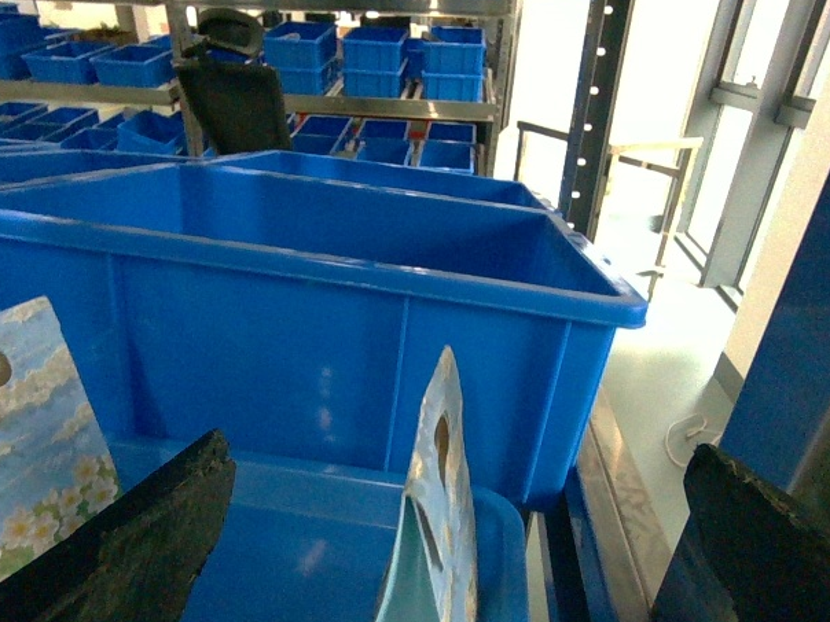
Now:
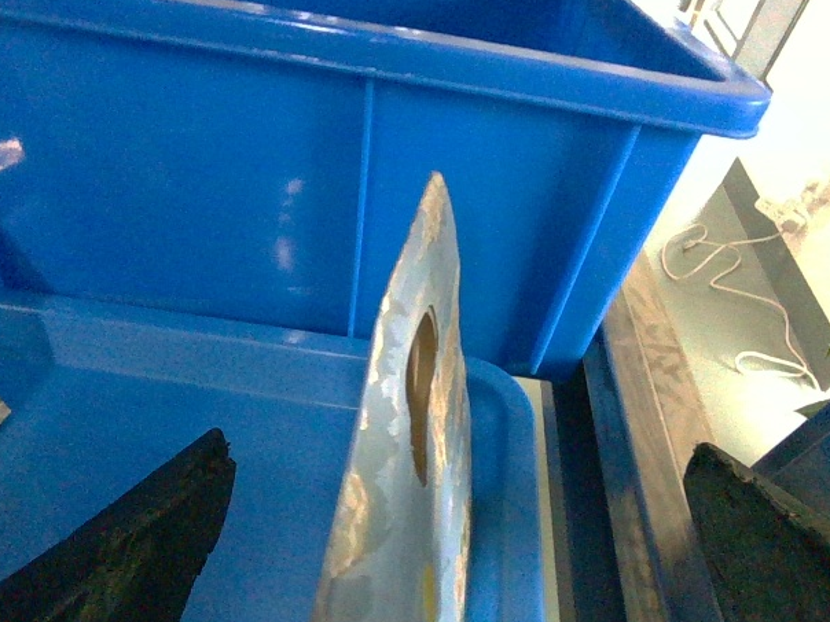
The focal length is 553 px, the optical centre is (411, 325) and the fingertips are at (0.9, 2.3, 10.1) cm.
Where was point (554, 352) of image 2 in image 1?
[538, 483]
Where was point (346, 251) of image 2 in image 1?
[385, 409]
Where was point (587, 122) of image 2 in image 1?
[541, 321]
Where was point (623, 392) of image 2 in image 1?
[592, 512]
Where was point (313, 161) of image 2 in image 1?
[366, 348]
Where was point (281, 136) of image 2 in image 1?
[346, 331]
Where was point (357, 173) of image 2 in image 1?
[396, 356]
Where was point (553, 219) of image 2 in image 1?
[526, 383]
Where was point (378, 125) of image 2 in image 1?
[410, 324]
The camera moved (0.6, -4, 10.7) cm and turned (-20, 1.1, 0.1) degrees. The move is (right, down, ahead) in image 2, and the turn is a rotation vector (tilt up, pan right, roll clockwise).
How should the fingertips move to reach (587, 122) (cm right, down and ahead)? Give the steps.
Match in image 1: (541, 321)
Lens distortion: small
Without the rotation = (541, 321) rotated by (20, -1.1, -0.1) degrees = (538, 119)
Parallax in x = 538 - 587 = -49 px
Pixels from centre = 538 - 411 = 127 px
Depth = (focal length × move right - pixels from centre × move ahead) / parallax = (553 × 0.6 - 127 × 10.7) / (-49) = (331.8 - 1358.9) / (-49) = -1027.1 / (-49) = 21.0 cm
Right of the camera = (x - centre x) × depth / focal length = (587 - 411) × 21.0 / 553 = 6.7 cm
Down from the camera = (y - centre y) × depth / focal length = (122 - 325) × 21.0 / 553 = -7.7 cm
Offset = (right, down, depth) - fingertips = (6.7, -7.7, 21.0) - (0.9, 2.3, 10.1) = (5.8, -10.0, 10.9) cm
Would the fingertips close on that exact spot? no
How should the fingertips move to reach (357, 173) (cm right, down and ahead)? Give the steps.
Match in image 1: (396, 356)
Lens distortion: small
Without the rotation = (396, 356) rotated by (20, -1.1, -0.1) degrees = (384, 158)
Parallax in x = 384 - 357 = 27 px
Pixels from centre = 384 - 411 = -27 px
Depth = (focal length × move right - pixels from centre × move ahead) / parallax = (553 × 0.6 - (-27) × 10.7) / 27 = (331.8 - (-288.9)) / 27 = 620.7 / 27 = 23.0 cm
Right of the camera = (x - centre x) × depth / focal length = (357 - 411) × 23.0 / 553 = -2.2 cm
Down from the camera = (y - centre y) × depth / focal length = (173 - 325) × 23.0 / 553 = -6.3 cm
Offset = (right, down, depth) - fingertips = (-2.2, -6.3, 23.0) - (0.9, 2.3, 10.1) = (-3.1, -8.6, 12.9) cm
Would the fingertips close on that exact spot? no
